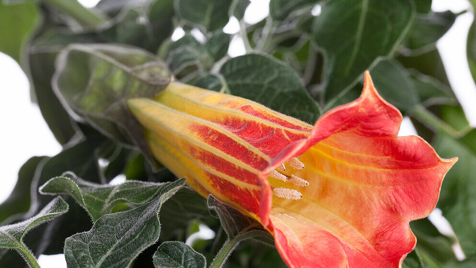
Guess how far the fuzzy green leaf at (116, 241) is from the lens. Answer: About 29.0 centimeters from the camera.
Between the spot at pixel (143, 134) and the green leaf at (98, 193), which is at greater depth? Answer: Looks like the spot at pixel (143, 134).
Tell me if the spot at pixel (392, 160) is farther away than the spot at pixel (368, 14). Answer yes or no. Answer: No
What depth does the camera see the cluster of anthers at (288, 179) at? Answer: I'd say 32.1 centimeters.
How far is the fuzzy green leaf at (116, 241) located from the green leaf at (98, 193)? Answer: About 4.4 centimeters.
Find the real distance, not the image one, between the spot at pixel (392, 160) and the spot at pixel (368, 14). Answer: About 15.7 centimeters.
